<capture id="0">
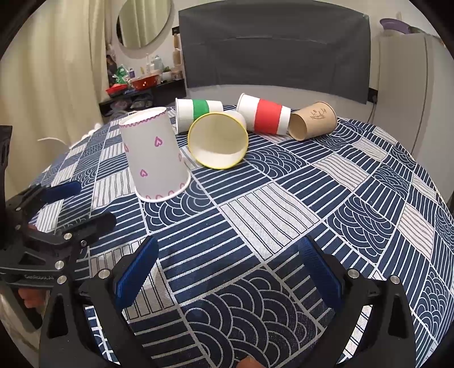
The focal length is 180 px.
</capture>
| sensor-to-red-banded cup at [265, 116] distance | 26.5 centimetres |
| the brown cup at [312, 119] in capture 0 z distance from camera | 24.7 centimetres |
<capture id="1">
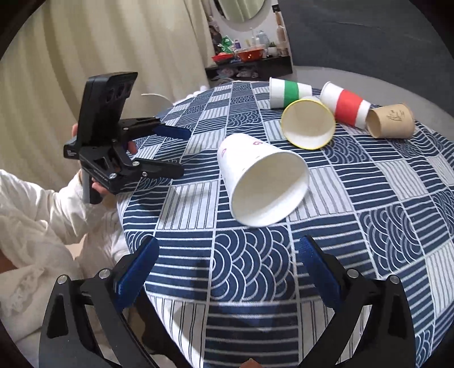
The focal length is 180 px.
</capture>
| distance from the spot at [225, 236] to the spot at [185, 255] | 4.3 centimetres |
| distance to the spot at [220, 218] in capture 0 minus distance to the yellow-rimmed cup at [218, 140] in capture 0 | -4.5 centimetres |
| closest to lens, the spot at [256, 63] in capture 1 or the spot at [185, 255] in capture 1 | The spot at [185, 255] in capture 1 |
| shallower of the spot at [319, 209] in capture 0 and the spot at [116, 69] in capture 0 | The spot at [319, 209] in capture 0 |
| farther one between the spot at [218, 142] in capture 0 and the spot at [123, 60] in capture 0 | The spot at [123, 60] in capture 0 |
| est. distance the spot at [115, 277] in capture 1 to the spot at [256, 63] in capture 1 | 107.7 centimetres |
